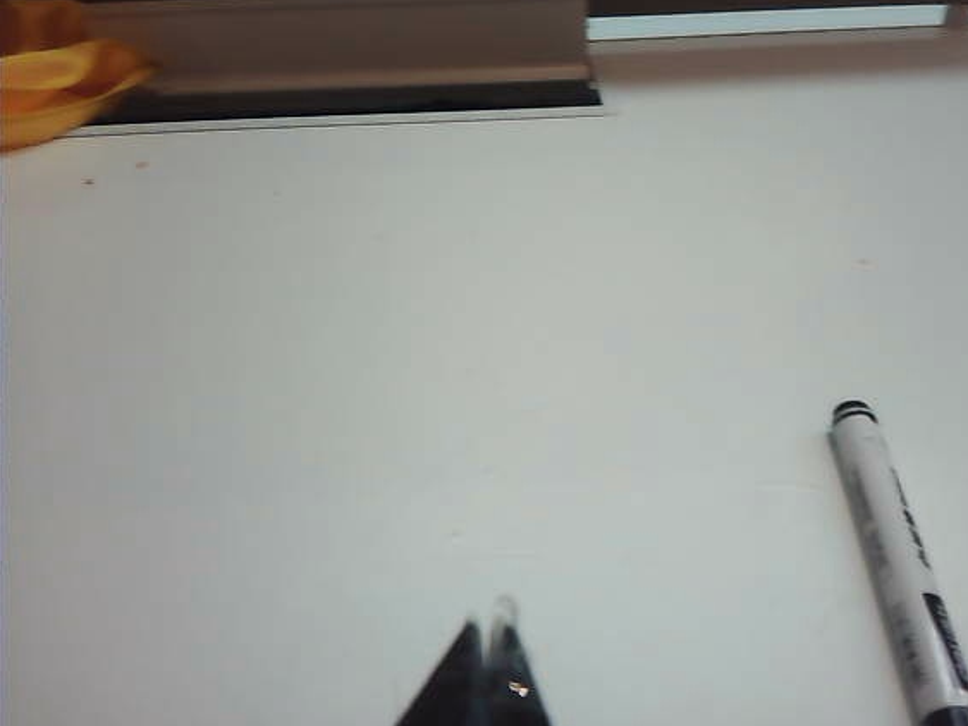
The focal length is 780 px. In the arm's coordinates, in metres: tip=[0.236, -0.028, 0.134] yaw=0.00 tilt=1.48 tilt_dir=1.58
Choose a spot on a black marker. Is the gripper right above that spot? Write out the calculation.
Black marker: pixel (913, 608)
Spot straight below the gripper: below the picture
Error right in the picture ≈ 0.098 m
Error up in the picture ≈ 0.080 m
Picture right, in the arm's axes = (cos(yaw), sin(yaw)) = (cos(0.00), sin(0.00)) = (1.000, 0.000)
Picture up, in the arm's axes = (-sin(yaw), cos(yaw)) = (0.000, 1.000)
Move = error right × picture right + error up × picture up = 0.098 × (1.000, 0.000) + 0.080 × (0.000, 1.000) = (0.098, 0.080) m
New position = tip + move = (0.236, -0.028) + (0.098, 0.080) = (0.334, 0.052) m
Length of the move = √(0.098² + 0.080²) = 0.127 m
Lined up (within 0.02 m)? 0.127 ≥ 0.02, so no
